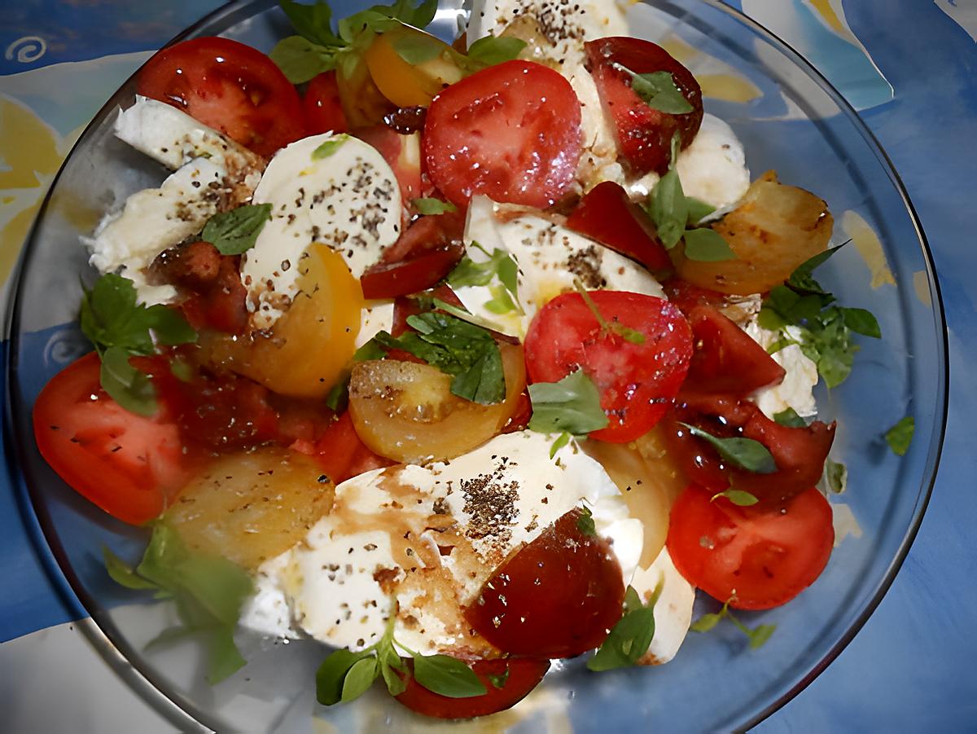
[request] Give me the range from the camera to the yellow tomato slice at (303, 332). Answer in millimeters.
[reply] 384 millimeters
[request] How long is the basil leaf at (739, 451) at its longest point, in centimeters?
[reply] 3.3 centimeters
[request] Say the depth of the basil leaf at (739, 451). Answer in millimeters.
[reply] 384 millimeters
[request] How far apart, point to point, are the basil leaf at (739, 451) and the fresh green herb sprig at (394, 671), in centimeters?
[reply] 12.6 centimeters
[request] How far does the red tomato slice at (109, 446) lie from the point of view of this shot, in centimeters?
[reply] 37.8 centimeters
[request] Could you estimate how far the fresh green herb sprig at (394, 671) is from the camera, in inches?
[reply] 14.9 inches
